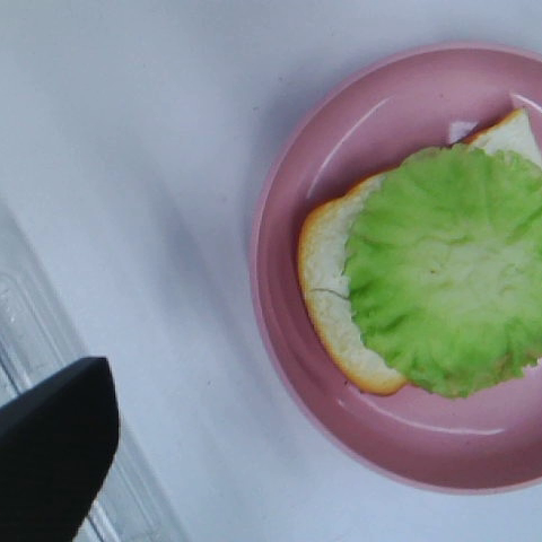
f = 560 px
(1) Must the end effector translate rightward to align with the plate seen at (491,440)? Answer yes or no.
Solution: Yes
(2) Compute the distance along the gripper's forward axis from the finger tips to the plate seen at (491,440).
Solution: Around 12.3 cm forward.
